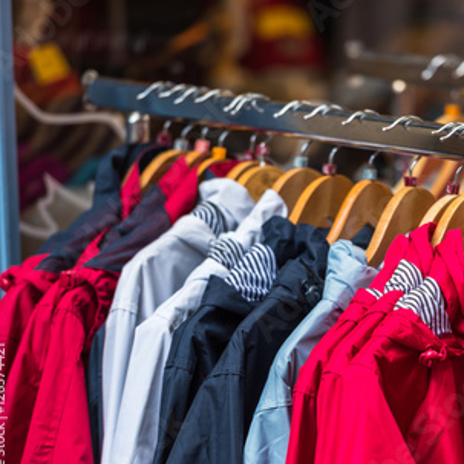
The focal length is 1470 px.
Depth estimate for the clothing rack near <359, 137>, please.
about 262.2cm
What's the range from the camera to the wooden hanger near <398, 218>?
about 257.8cm
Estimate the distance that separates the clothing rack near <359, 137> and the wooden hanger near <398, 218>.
about 16.7cm
